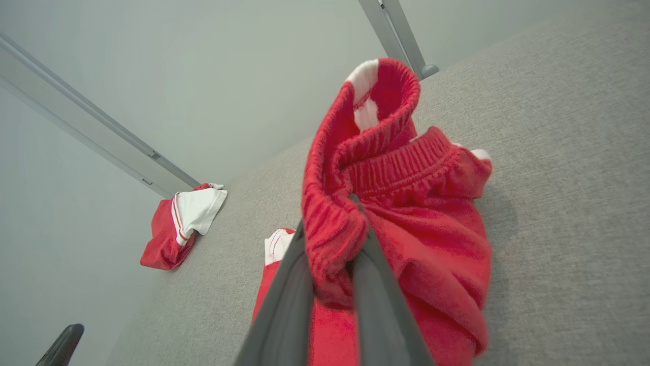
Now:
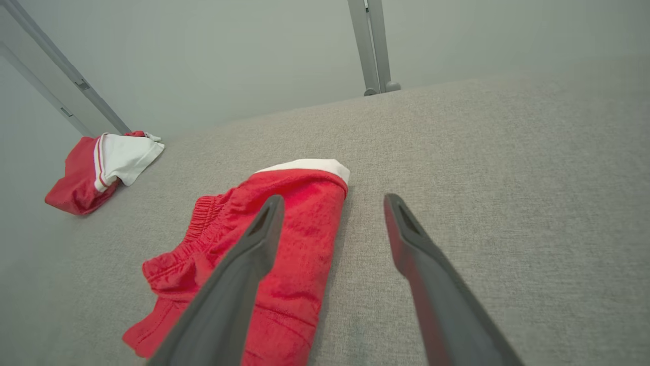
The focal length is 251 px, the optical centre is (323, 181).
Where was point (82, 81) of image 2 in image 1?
[154, 153]
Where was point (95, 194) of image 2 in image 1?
[179, 248]
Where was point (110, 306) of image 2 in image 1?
[206, 354]
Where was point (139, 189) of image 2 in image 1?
[213, 236]
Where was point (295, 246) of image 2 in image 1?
hidden
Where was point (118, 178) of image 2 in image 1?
[194, 230]
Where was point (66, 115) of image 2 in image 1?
[147, 184]
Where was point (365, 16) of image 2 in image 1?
[382, 12]
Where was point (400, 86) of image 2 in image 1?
[438, 68]
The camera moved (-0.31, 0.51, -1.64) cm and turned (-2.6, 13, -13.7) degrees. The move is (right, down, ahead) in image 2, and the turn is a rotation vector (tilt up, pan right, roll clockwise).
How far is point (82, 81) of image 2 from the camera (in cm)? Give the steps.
Match in image 1: (154, 153)
Lens distortion: too large to triangulate
Estimated depth: about 86.7 cm
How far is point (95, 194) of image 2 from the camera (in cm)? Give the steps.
Match in image 1: (179, 248)
Lens distortion: too large to triangulate
Estimated depth: about 38.9 cm
